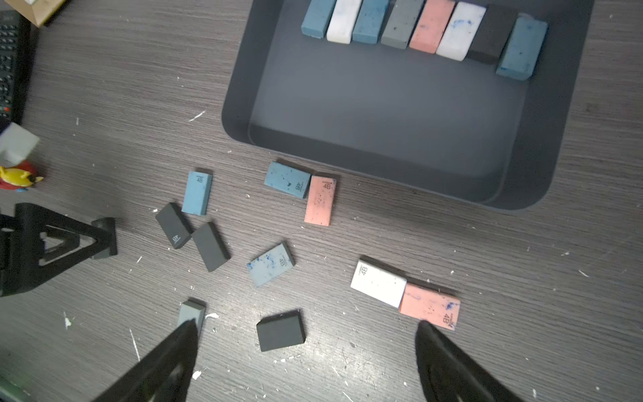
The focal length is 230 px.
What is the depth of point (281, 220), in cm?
23.8
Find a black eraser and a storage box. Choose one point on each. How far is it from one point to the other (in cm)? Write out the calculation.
Black eraser: at (280, 330), depth ≈ 21.9 cm
Storage box: at (382, 115), depth ≈ 22.1 cm
Offset in the image plane ≈ 22.0 cm
Depth offset = 22.1 − 21.9 = 0.2 cm
Straight-line distance = √(offset in the image plane² + depth offset²) = √(22.0² + 0.2²) = 22.0 cm
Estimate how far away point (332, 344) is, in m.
0.22
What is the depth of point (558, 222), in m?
0.19
